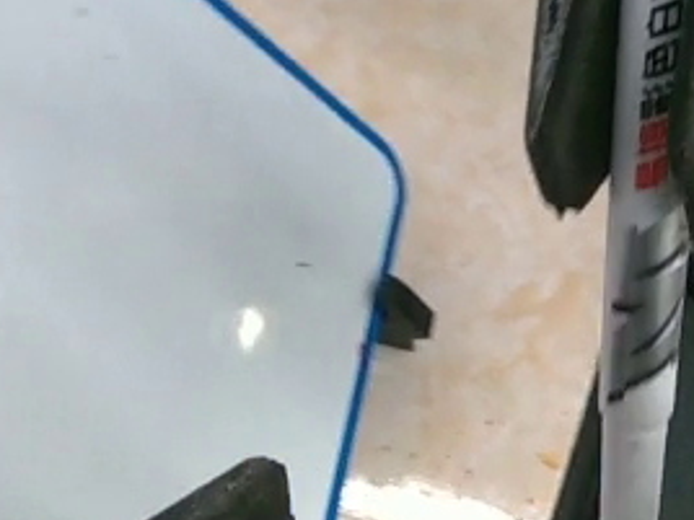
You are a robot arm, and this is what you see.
Q1. What is the depth value of the spot at pixel (66, 355) (cm)?
A1. 30.3 centimetres.

Q2. How far does the spot at pixel (462, 9) lie from the point of view of this shot (cm)?
A2. 52.0 centimetres.

Q3. If you measured straight from the spot at pixel (66, 355) to the spot at pixel (24, 236) with a ruler, what would you get (cm)?
A3. 3.5 centimetres.

Q4. Camera-to-spot at pixel (330, 102) range (cm)?
A4. 40.6 centimetres.

Q5. Is the spot at pixel (24, 236) further back in the scene than the spot at pixel (257, 402)? True or false?
A5. False.

Q6. Determine the distance from the spot at pixel (24, 391) to the spot at pixel (330, 102). [cm]
A6. 17.1 centimetres.

Q7. i need the depth for the spot at pixel (24, 391)
[cm]
A7. 29.1 centimetres.

